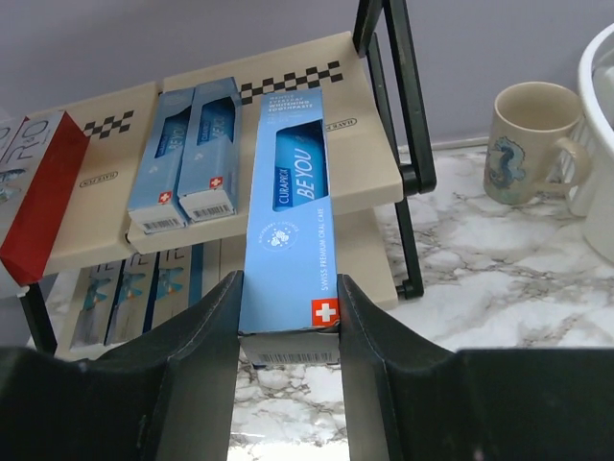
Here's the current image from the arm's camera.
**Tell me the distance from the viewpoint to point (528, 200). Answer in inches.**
Depth: 20.4 in.

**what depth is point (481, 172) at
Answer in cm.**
Somewhere near 57.1 cm.

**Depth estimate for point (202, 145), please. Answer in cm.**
It's 31.1 cm away.

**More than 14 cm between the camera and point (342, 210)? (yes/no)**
Yes.

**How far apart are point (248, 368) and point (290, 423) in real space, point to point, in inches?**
Roughly 3.3 in.

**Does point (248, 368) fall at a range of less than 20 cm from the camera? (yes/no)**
No.

